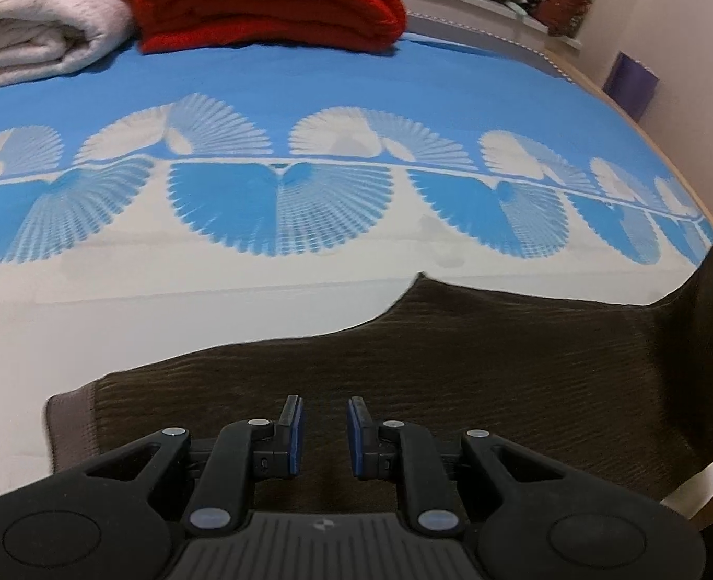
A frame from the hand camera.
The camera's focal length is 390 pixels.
1. In the actual world, point (464, 395) is how far from point (607, 377), in m? Number only.
0.195
2. Give me the depth of point (642, 425). Measure in m. Number only.
0.331
3. What's the camera depth reading for point (607, 377), in m? Number only.
0.359
4. Does point (464, 395) fall at a range of less than 0.1 meters from the camera? Yes or no?
no
5. Let me know the depth of point (92, 127). Measure in m. Number only.
0.453
6. From the camera, how far is point (194, 327), in m? Number only.
0.318
